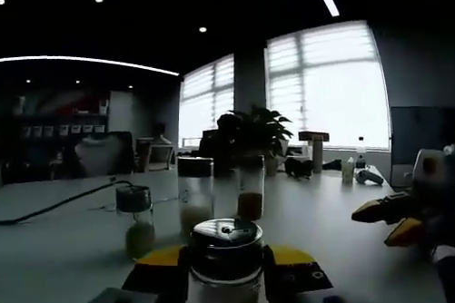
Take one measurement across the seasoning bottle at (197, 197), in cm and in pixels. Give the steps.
Actual size ≈ 4.9 cm
Endpoints: (179, 198), (213, 197)
Size in pixels = sqrt((213 - 179)^2 + (198 - 197)^2) = 34 px
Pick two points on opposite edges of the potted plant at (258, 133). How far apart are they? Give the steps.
Actual size ≈ 32.8 cm
Endpoints: (230, 114), (282, 150)
Size in pixels = sqrt((282 - 230)^2 + (150 - 114)^2) = 63 px
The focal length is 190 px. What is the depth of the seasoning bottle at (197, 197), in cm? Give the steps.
Depth = focal length * actual size / size in pixels = 190 * 4.9 / 34 = 27.4 cm
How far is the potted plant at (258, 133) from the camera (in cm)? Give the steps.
Depth = focal length * actual size / size in pixels = 190 * 32.8 / 63 = 98.9 cm
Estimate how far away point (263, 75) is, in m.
2.65
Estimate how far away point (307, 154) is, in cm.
182.6
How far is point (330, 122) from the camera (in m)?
2.10
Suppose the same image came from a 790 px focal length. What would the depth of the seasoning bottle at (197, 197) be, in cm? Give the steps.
Depth = focal length * actual size / size in pixels = 790 * 4.9 / 34 = 113.9 cm
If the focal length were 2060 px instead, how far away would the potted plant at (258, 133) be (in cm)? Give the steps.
Depth = focal length * actual size / size in pixels = 2060 * 32.8 / 63 = 1072.5 cm
